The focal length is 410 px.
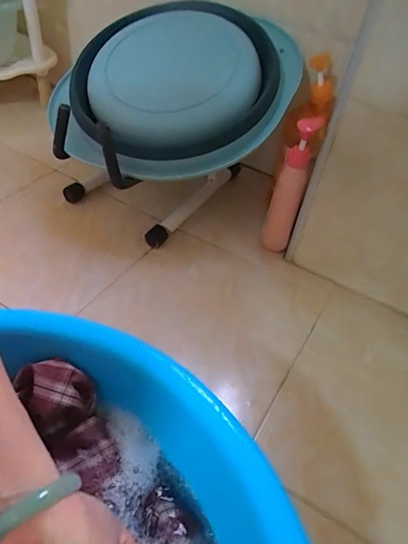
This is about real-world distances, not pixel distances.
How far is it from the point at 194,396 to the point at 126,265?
380 mm

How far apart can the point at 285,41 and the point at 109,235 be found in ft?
1.428

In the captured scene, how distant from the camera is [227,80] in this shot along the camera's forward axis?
626 millimetres

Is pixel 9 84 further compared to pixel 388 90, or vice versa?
pixel 9 84

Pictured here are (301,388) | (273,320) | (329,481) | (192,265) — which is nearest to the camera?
(329,481)

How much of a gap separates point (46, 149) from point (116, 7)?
358 mm

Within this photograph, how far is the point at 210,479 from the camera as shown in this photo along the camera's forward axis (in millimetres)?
339

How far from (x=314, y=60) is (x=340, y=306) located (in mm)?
383

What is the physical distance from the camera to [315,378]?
1.782ft

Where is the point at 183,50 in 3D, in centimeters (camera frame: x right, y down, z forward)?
(-3.5, -37.4, 69.0)

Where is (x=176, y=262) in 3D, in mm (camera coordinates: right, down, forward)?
(-46, -16, 697)

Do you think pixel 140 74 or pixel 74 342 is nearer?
pixel 74 342

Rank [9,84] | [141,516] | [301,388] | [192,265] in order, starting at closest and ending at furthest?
[141,516] → [301,388] → [192,265] → [9,84]

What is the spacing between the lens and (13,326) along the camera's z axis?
0.371m

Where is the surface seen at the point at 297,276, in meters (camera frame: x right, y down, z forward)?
(0.158, 0.008, 0.689)

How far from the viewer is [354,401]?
53.3cm

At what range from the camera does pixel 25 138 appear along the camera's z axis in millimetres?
886

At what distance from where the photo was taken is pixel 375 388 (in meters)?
0.550

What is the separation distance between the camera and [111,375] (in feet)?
1.209

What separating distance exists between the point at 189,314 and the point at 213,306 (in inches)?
1.64

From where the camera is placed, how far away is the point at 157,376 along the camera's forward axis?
34.9cm

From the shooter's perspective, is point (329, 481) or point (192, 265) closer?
point (329, 481)

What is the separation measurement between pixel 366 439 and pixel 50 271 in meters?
0.518
